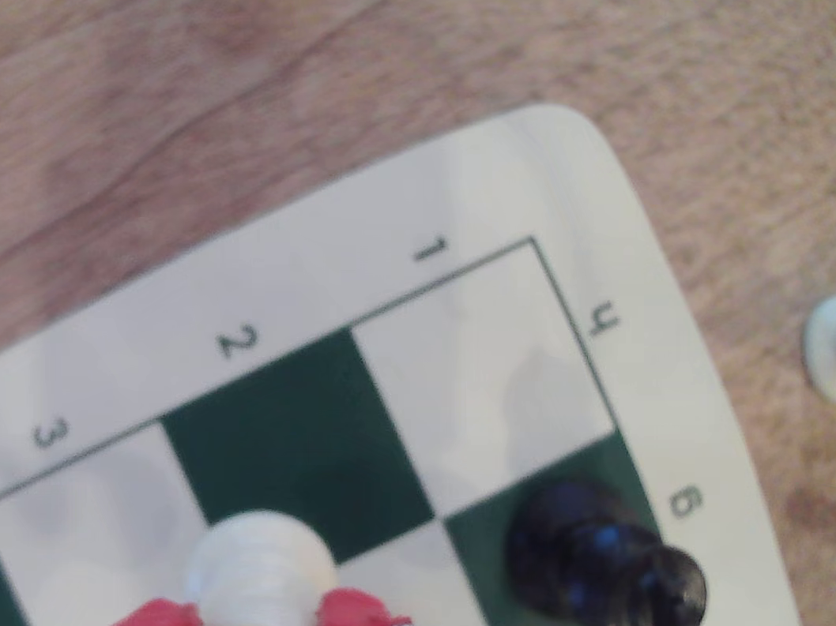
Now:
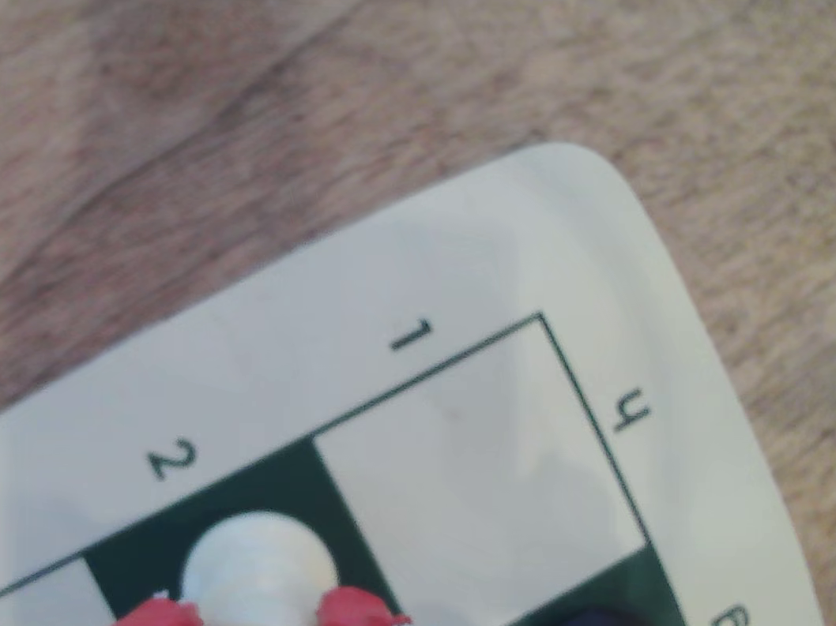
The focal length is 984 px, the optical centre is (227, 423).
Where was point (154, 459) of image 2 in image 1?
[223, 341]
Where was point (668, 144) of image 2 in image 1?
[640, 110]
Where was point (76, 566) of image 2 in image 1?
[154, 430]
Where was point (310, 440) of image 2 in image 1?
[349, 329]
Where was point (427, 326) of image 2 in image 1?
[442, 242]
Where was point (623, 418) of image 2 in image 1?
[597, 325]
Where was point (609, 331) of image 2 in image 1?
[588, 256]
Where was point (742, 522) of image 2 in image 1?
[695, 416]
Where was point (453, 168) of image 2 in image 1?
[467, 122]
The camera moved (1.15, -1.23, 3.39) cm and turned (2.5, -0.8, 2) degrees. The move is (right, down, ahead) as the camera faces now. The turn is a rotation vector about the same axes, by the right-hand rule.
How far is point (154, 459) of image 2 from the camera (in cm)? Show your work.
Match in image 1: (223, 341)
Lens distortion: small
Corrected for the turn = (223, 341) rotated by (-2.5, 0.8, -2) degrees = (235, 384)
Disparity in x = 235 - 154 = 81 px
Pixels from centre = 235 - 227 = 8 px
Depth = (focal length × move right - pixels from centre × move ahead) / disparity = (984 × 1.15 - 8 × 3.39) / 81 = (1131.6 - 27.12) / 81 = 1104.48 / 81 = 13.6 cm
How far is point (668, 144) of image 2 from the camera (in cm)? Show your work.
Match in image 1: (640, 110)
Lens distortion: too large to triangulate
Depth ≈ 13.3 cm
